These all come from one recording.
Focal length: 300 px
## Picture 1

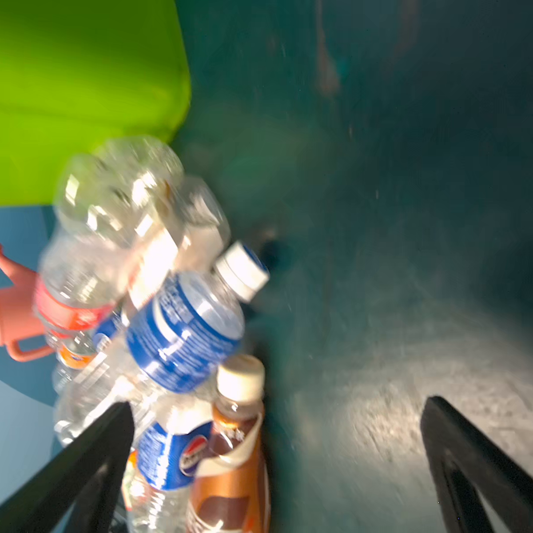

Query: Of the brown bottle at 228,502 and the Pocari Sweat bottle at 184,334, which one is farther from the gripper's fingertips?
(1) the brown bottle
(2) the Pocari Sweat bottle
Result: 1
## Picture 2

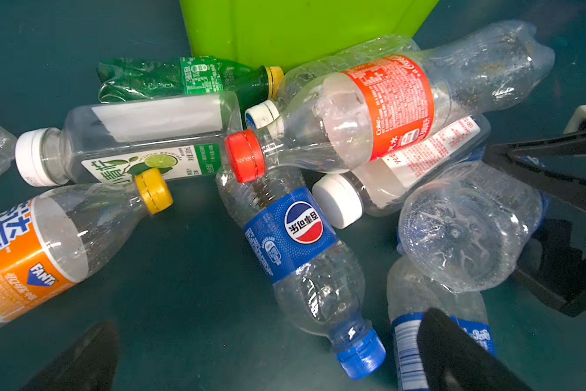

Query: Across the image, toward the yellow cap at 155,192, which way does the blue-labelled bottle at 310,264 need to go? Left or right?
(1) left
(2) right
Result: 1
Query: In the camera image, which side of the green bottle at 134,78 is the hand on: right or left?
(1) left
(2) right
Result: 2
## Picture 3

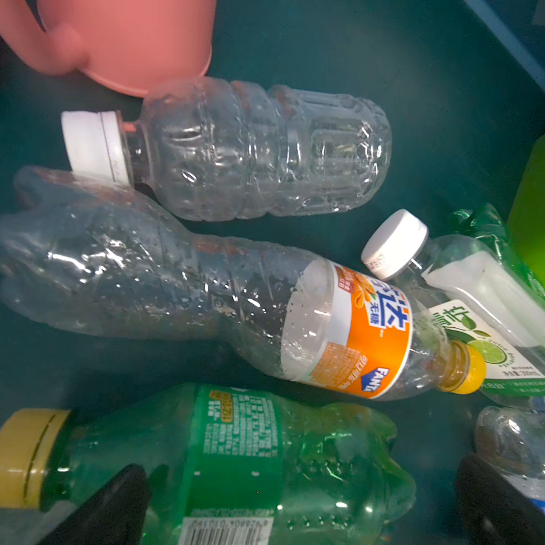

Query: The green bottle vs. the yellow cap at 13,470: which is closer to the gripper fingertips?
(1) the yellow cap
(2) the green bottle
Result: 2
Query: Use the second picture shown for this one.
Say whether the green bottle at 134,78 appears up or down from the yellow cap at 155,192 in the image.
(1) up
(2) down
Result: 1
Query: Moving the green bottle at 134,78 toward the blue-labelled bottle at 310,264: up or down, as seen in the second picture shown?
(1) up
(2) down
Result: 2
